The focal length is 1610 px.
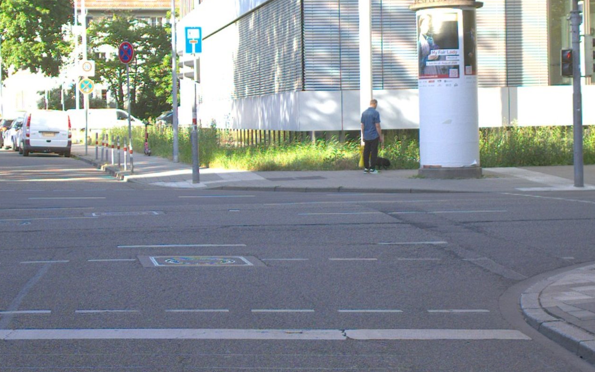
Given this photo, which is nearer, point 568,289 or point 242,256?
point 568,289

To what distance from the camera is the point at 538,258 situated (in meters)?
17.3

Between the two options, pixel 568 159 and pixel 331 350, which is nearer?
pixel 331 350

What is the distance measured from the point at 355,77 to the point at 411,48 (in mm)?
1877

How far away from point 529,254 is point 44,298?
20.7ft

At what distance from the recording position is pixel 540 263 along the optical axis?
1671 centimetres

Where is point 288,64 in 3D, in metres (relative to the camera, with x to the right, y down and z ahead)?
(-0.29, -3.99, 53.28)

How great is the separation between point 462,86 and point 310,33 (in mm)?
12634

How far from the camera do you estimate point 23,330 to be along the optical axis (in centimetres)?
1168

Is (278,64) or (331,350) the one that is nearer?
(331,350)

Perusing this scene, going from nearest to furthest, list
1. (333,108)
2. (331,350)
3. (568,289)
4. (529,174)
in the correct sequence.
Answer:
(331,350) → (568,289) → (529,174) → (333,108)

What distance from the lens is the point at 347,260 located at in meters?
16.9

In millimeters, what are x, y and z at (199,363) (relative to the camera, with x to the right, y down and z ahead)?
(-631, 1132, 10375)

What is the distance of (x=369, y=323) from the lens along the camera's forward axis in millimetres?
12265

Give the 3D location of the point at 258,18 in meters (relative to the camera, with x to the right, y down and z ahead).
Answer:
(-1.47, -6.35, 61.33)

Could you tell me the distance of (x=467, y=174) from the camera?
36.2 m

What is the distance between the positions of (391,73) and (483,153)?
11.4m

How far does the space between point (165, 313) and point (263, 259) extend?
4.59 m

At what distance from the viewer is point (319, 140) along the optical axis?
48277mm

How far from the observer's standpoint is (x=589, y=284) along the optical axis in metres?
14.8

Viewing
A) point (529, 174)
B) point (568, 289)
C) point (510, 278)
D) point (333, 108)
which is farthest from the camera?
point (333, 108)

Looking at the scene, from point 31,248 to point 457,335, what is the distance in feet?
26.6

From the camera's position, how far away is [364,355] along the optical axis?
35.4 feet
